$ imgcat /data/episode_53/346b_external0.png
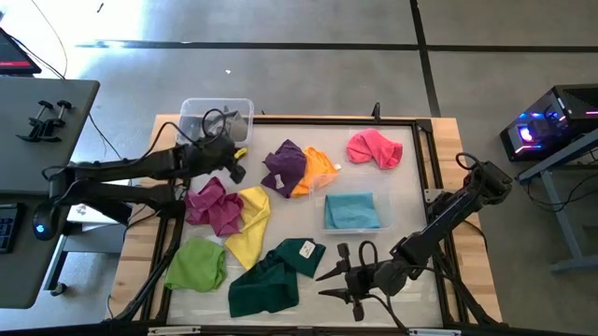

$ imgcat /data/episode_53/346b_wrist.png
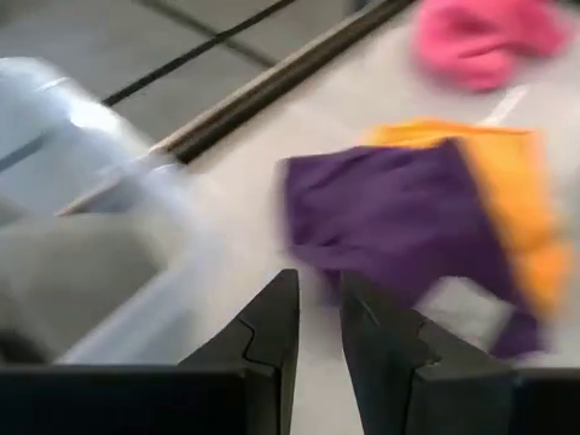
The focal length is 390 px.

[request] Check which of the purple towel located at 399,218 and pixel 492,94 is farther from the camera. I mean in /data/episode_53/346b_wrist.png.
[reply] pixel 492,94
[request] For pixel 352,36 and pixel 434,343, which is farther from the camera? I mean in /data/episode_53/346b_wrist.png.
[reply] pixel 352,36
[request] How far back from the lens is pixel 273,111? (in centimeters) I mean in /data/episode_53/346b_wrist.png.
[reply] about 42.0cm
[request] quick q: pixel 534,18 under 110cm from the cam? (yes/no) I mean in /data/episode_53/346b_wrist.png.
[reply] yes
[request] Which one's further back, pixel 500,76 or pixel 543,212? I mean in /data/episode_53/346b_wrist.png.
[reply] pixel 500,76
